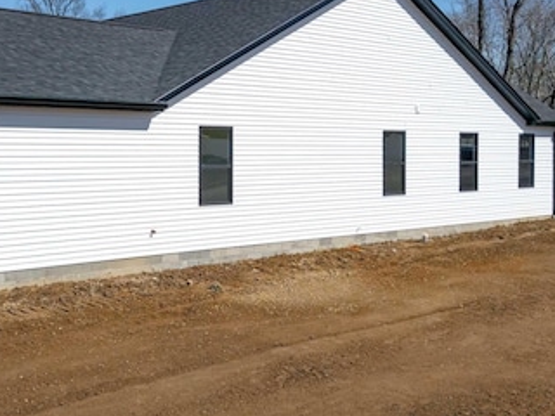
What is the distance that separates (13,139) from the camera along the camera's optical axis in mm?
10530

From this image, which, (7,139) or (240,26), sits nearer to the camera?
(7,139)

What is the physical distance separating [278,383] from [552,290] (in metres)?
6.62

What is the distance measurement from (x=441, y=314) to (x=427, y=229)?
7814 millimetres

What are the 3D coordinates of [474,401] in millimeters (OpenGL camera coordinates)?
(1665, -1655, -6811)

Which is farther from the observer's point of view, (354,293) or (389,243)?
(389,243)

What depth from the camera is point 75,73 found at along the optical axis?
11982 millimetres

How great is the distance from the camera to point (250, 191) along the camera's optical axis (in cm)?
1413

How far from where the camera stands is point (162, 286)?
1147 centimetres

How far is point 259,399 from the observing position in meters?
6.59

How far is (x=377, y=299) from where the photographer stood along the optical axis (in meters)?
11.2

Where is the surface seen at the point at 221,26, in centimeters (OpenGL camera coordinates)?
(-121, 390, -1558)

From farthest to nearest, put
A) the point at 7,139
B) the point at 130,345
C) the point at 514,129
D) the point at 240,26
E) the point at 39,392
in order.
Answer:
the point at 514,129 → the point at 240,26 → the point at 7,139 → the point at 130,345 → the point at 39,392

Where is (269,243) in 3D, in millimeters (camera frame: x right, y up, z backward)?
(-180, -682, -14555)

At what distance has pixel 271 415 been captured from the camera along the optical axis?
20.4ft

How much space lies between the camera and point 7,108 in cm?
1038

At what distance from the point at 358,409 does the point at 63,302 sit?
513 cm

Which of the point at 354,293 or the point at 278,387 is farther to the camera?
the point at 354,293

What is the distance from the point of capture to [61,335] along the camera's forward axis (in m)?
8.52

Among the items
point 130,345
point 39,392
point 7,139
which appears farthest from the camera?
point 7,139

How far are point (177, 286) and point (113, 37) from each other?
5.97 meters

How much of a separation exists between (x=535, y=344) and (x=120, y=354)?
4655 mm

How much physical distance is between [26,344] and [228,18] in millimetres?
10024
